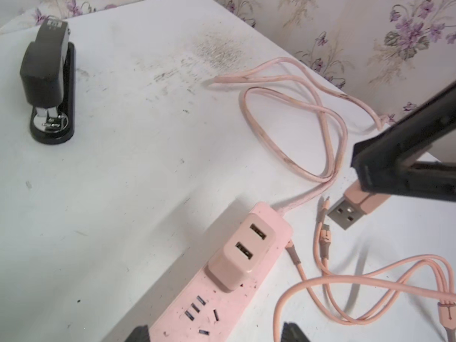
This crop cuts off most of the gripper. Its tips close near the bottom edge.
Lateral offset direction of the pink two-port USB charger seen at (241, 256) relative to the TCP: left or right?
Right.

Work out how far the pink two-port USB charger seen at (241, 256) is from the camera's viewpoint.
16.1cm.

